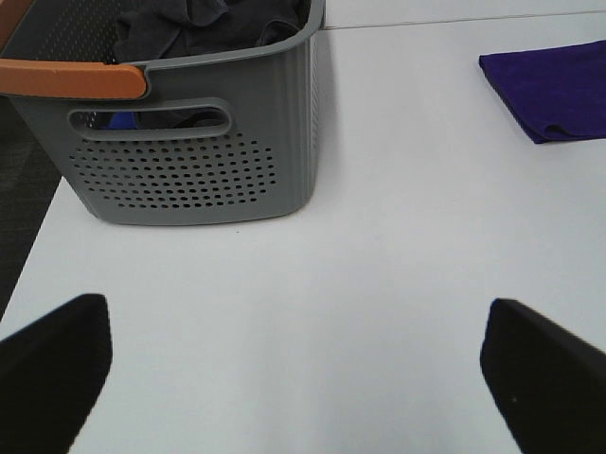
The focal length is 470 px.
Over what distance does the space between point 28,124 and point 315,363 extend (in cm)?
29.4

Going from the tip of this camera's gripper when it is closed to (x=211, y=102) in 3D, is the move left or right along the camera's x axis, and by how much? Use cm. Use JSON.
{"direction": "left", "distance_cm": 6.5}

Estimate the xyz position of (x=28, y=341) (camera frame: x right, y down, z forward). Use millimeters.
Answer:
(-53, 26, 91)

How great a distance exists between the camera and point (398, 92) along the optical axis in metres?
0.58

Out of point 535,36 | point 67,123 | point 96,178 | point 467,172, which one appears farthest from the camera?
point 535,36

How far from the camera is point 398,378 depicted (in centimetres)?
35.9

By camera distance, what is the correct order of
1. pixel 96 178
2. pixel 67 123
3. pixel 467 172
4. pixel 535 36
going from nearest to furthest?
pixel 67 123, pixel 96 178, pixel 467 172, pixel 535 36

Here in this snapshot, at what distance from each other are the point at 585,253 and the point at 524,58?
0.930 ft

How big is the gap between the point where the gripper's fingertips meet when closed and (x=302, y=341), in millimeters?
276

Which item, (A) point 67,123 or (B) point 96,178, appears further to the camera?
(B) point 96,178

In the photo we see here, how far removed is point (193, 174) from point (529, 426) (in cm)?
34.3

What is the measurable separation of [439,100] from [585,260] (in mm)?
244

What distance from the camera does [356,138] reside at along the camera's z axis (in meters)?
0.53

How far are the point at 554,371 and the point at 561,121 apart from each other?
49.4 centimetres

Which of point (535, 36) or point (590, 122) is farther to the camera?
point (535, 36)

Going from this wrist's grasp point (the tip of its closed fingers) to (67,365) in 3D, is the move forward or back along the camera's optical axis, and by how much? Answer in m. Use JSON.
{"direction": "back", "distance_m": 0.020}

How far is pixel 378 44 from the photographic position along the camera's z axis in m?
0.65

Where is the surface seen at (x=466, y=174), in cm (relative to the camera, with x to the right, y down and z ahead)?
(17.0, -3.3, 48.4)

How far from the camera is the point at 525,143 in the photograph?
50.6cm

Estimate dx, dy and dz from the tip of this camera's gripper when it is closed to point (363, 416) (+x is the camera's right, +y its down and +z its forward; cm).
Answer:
(4.5, 12.2, 22.3)

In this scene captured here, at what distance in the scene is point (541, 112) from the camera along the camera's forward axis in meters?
0.52

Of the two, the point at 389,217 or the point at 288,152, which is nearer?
the point at 288,152

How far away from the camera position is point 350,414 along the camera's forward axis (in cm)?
34.5

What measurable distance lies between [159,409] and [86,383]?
0.28m

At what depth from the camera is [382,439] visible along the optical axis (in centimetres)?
33.3

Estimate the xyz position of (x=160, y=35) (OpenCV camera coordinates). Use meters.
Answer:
(-0.150, -0.182, 0.500)

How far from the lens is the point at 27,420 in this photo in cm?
8.7
